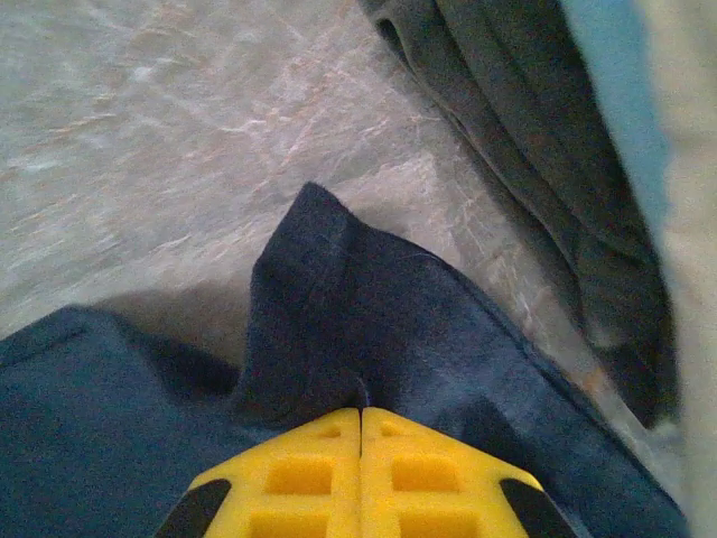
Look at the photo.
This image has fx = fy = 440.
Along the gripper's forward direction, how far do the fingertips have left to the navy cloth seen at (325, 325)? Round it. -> about 4 cm
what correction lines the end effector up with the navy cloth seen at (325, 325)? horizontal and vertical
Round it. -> left by 1 cm, then up by 0 cm
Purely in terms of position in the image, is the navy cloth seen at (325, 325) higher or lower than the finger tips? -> higher
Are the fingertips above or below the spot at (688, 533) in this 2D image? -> above
